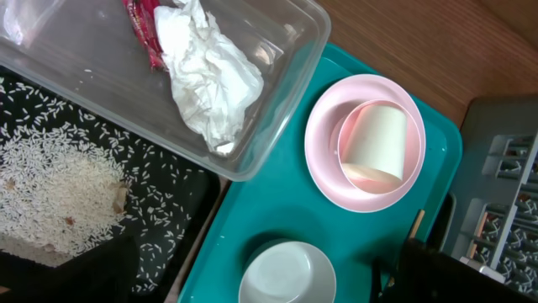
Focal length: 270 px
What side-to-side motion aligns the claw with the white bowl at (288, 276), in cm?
right by 2.6 cm

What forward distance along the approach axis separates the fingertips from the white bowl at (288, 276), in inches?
7.3 in

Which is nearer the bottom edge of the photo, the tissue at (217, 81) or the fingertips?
the fingertips

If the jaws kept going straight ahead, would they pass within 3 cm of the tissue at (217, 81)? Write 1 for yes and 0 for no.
0

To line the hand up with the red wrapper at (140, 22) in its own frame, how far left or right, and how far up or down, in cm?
left by 13.2 cm; up by 7.0 cm

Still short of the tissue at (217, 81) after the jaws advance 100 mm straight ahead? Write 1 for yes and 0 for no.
1

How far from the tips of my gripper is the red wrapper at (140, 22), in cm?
27.9 cm

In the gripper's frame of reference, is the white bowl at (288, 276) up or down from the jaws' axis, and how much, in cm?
down by 24.0 cm

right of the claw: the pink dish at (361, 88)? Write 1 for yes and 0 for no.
1

